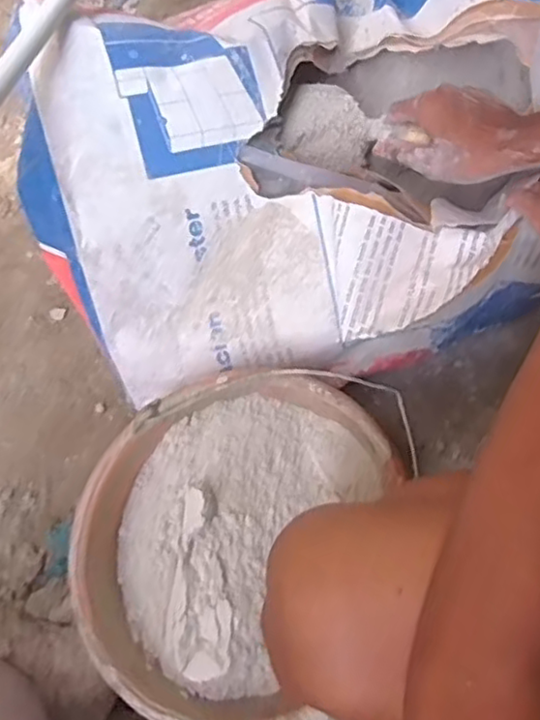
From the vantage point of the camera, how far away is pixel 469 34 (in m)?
0.570

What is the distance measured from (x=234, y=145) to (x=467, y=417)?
0.367 meters

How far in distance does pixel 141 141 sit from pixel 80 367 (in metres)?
0.256

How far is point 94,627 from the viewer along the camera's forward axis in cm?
49.7

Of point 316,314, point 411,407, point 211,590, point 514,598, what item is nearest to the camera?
point 514,598

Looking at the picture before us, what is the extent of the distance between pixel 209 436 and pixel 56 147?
0.830 feet

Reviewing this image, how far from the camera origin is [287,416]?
1.782 ft

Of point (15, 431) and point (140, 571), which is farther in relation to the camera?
point (15, 431)

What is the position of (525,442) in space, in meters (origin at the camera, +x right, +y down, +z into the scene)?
(0.122, 0.038, 0.304)

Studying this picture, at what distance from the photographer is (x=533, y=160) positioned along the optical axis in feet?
1.549

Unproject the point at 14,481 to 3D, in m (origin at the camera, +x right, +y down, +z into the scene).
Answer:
(-0.232, 0.105, 0.667)

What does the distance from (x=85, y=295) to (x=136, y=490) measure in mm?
162

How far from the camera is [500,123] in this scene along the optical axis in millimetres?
492

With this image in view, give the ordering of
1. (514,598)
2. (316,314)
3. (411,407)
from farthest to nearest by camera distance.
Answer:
(411,407) > (316,314) > (514,598)

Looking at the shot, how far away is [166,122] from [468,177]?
9.90 inches

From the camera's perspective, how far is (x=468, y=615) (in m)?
0.288

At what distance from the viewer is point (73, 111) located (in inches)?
19.66

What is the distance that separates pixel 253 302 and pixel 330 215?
0.338 feet

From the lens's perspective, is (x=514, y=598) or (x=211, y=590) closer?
(x=514, y=598)

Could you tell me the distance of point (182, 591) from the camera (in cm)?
49.3

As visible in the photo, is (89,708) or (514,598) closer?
(514,598)

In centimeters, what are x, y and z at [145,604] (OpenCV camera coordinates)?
(-8.6, 17.4, 52.8)

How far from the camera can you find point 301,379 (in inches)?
20.51
